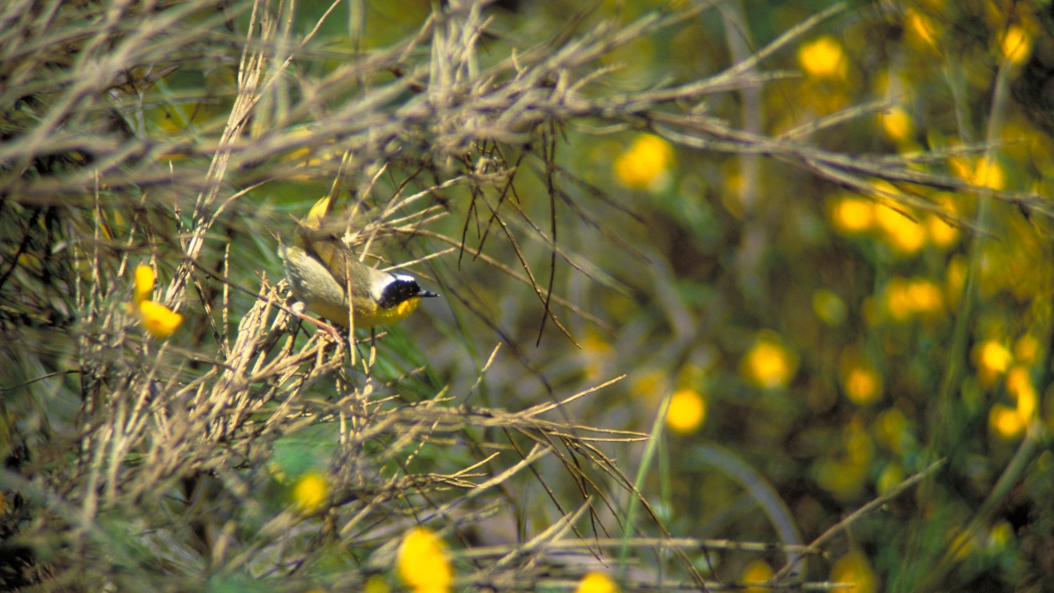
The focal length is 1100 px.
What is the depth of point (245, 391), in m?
0.45
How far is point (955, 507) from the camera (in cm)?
78.1
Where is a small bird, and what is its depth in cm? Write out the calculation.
Pixel: (339, 274)
Edges: (279, 243), (405, 316)
Apparent size = √((405 - 279)² + (316 - 243)²) = 146 px
True size ≈ 7.5 cm
Distance = focal length × true size / apparent size = 1100 × 7.5 / 146 = 56.5 cm
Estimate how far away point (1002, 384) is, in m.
0.78
